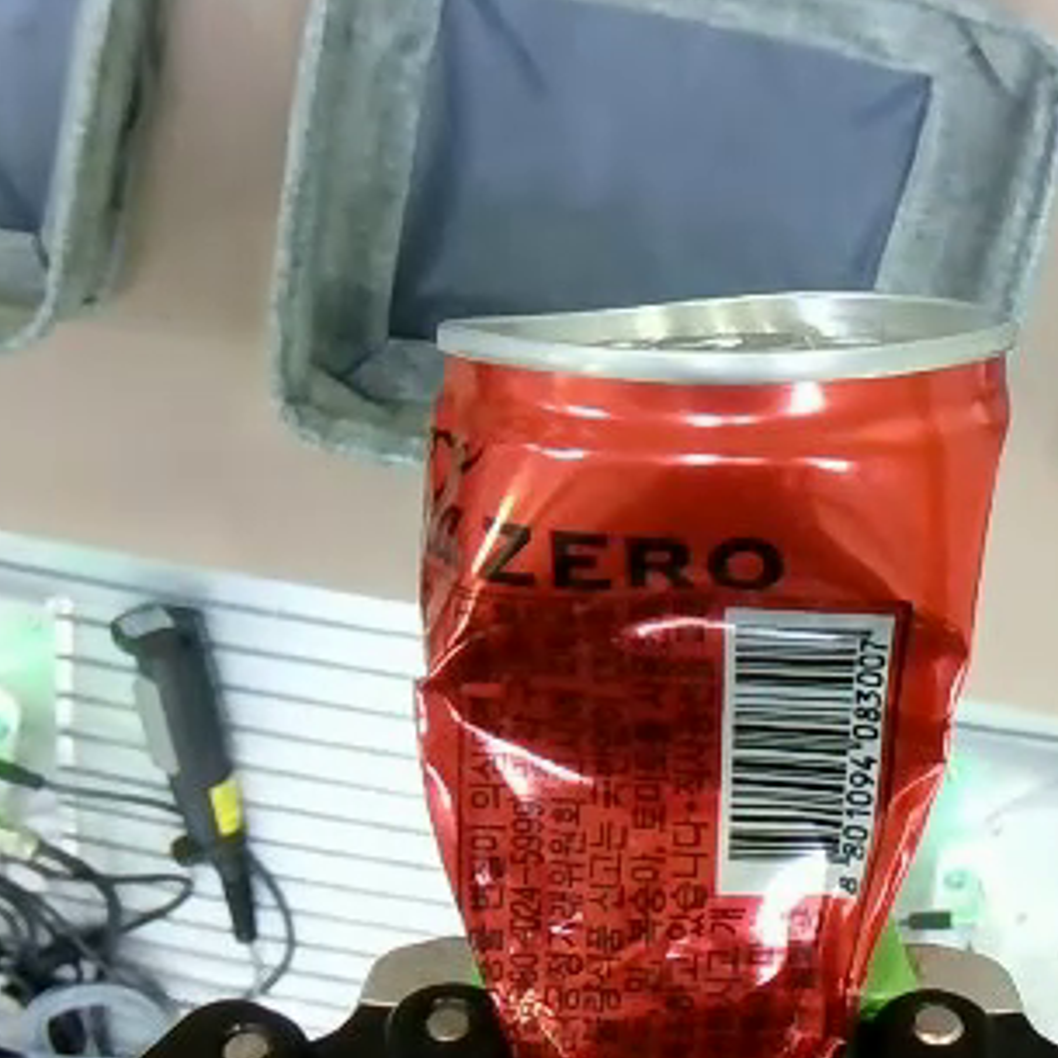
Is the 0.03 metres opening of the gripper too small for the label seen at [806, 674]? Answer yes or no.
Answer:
no
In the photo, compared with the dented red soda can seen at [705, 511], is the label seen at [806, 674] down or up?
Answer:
down
